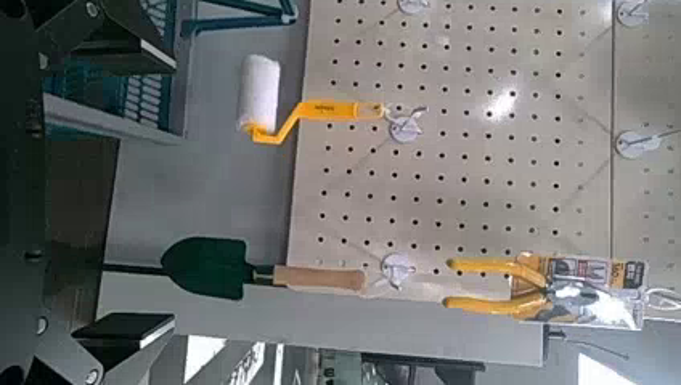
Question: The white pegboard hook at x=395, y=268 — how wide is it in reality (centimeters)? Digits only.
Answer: 3.7

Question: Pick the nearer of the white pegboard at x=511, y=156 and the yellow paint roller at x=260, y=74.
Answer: yellow paint roller

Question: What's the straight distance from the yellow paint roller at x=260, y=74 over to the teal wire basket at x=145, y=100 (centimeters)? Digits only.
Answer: 13.0

